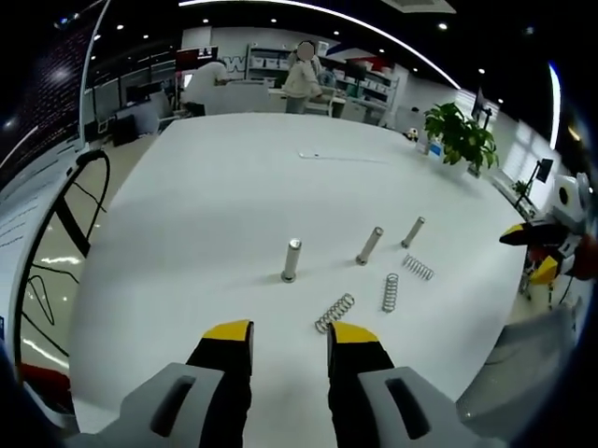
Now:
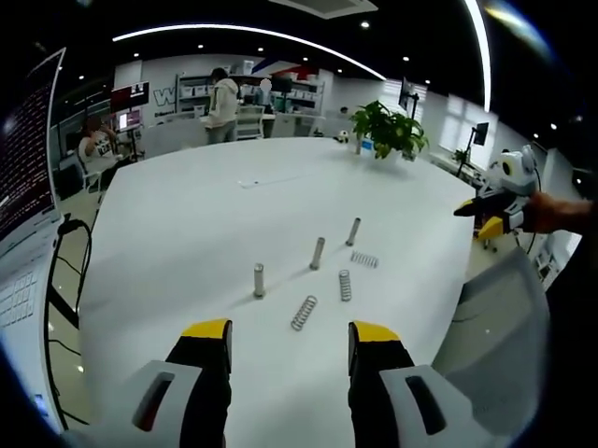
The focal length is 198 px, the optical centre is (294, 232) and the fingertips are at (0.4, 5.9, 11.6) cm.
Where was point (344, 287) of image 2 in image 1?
[389, 294]
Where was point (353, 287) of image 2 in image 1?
[398, 298]
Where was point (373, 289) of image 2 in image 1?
[419, 305]
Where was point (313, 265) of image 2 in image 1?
[360, 258]
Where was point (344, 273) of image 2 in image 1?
[392, 277]
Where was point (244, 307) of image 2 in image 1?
[268, 288]
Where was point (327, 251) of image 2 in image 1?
[380, 247]
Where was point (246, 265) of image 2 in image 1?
[281, 239]
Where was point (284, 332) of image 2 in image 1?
[307, 331]
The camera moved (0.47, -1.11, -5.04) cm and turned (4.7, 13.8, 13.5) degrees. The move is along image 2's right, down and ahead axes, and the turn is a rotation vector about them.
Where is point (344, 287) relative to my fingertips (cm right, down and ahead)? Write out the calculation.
Same point in image 1: (389, 294)
Lens distortion: too large to triangulate
Depth by eye: about 28.8 cm
Right of the camera: about 7.7 cm
Down from the camera: about 8.4 cm
Offset = (right, down, depth) - fingertips = (7.7, 8.4, 28.8) - (0.4, 5.9, 11.6) = (7.3, 2.5, 17.2) cm
Would closing now pinch that exact spot? no
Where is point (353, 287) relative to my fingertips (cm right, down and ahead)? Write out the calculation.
Same point in image 1: (398, 298)
Lens distortion: too large to triangulate
Depth by eye: about 29.2 cm
Right of the camera: about 9.4 cm
Down from the camera: about 8.7 cm
Offset = (right, down, depth) - fingertips = (9.4, 8.7, 29.2) - (0.4, 5.9, 11.6) = (9.0, 2.8, 17.6) cm
Would closing now pinch that exact spot? no
